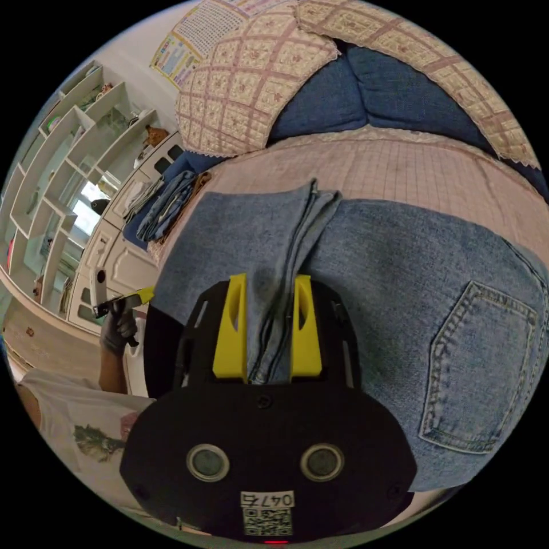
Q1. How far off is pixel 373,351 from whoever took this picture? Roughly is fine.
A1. I'd estimate 12 cm.

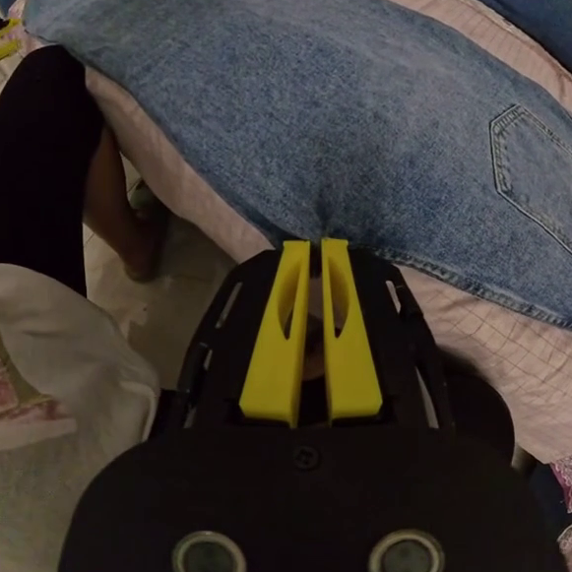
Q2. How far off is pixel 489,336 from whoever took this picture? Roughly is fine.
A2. I'd estimate 22 cm.

